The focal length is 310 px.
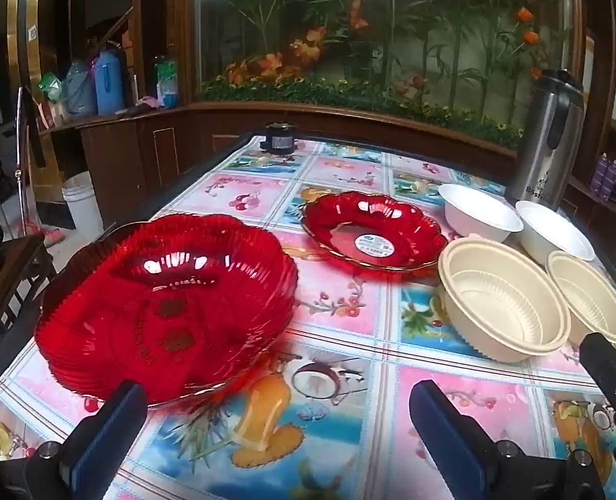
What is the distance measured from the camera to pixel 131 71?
3.999ft

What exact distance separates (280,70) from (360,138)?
1.487 feet

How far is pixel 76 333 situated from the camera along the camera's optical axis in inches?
7.44

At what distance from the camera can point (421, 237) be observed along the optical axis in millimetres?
337

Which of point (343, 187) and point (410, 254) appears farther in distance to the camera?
point (343, 187)

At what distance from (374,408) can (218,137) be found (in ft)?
4.610

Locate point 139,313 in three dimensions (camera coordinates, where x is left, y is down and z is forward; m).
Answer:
(0.140, 0.050, 0.230)

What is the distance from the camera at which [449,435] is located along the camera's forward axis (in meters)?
0.074

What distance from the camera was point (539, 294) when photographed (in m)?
0.254

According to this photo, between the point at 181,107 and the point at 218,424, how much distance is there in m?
1.446

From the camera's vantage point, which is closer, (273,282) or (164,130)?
(273,282)

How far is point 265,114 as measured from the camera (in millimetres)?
1269

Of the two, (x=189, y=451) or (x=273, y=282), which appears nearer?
(x=189, y=451)

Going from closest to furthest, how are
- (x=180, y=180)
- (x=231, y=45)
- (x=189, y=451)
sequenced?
(x=189, y=451) < (x=180, y=180) < (x=231, y=45)

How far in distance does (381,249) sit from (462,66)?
125.1 cm

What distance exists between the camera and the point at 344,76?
47.27 inches

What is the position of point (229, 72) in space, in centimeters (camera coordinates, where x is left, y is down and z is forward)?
(33.5, -82.8, 124.8)

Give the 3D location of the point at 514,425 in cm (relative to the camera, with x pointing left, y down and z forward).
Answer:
(-16.0, 12.2, 17.0)

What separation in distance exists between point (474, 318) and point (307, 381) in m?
0.128

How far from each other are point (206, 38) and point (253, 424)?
5.078ft

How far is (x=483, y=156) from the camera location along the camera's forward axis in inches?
46.14

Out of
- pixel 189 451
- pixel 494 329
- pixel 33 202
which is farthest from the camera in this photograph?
pixel 33 202

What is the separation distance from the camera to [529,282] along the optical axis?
0.267 meters
